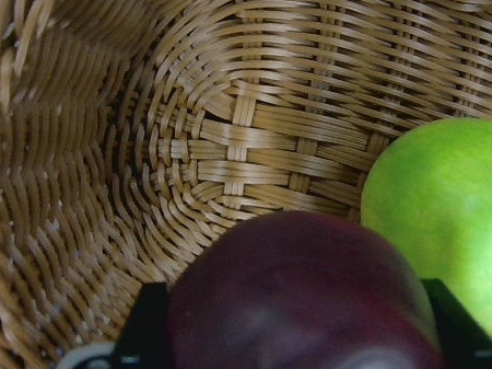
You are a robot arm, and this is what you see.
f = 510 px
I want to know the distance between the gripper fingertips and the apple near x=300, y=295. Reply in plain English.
The Euclidean distance from the gripper fingertips to the apple near x=300, y=295 is 41 mm.
